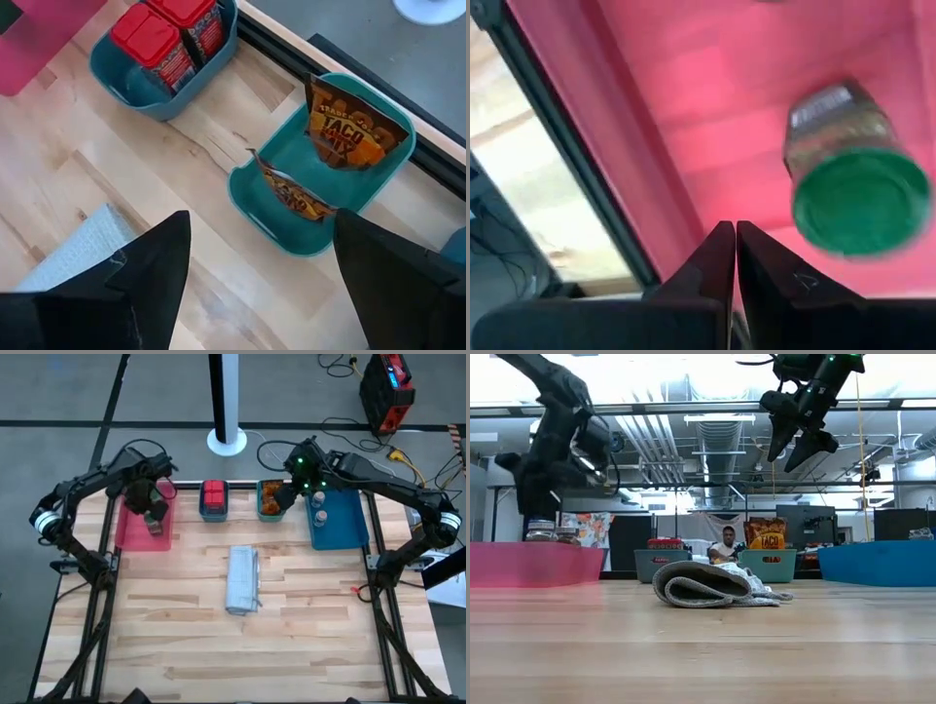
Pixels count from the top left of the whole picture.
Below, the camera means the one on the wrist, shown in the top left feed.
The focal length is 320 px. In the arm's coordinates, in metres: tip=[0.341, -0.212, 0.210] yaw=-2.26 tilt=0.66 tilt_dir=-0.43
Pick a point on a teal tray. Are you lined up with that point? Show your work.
Teal tray: pixel (251, 189)
Going straight down, the gripper lands at: (290, 247)
Error right in the image ≈ -0.040 m
Error up in the image ≈ 0.059 m
Image right, in the arm's axes = (cos(yaw), sin(yaw)) = (cos(-2.26), sin(-2.26)) = (-0.636, -0.772)
Image up, in the arm's axes = (-sin(yaw), cos(yaw)) = (0.772, -0.636)
Move = error right × image right + error up × image up = -0.040 × (-0.636, -0.772) + 0.059 × (0.772, -0.636) = (0.071, -0.007) m
Goal = tip + move = (0.341, -0.212) + (0.071, -0.007) = (0.412, -0.219) m
Length of the move = √(0.071² + (-0.007)²) = 0.071 m
Lined up (within 0.02 m)? 0.071 ≥ 0.02, so no
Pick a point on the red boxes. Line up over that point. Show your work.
Red boxes: pixel (168, 34)
Going straight down, the gripper lands at: (290, 247)
Error right in the image ≈ -0.102 m
Error up in the image ≈ 0.190 m
Image right, in the arm's axes = (cos(yaw), sin(yaw)) = (cos(-2.26), sin(-2.26)) = (-0.636, -0.772)
Image up, in the arm's axes = (-sin(yaw), cos(yaw)) = (0.772, -0.636)
Move = error right × image right + error up × image up = -0.102 × (-0.636, -0.772) + 0.190 × (0.772, -0.636) = (0.212, -0.042) m
Goal = tip + move = (0.341, -0.212) + (0.212, -0.042) = (0.553, -0.254) m
Length of the move = √(0.212² + (-0.042)²) = 0.216 m
Lined up before the move (within 0.02 m)? 0.216 ≥ 0.02, so no
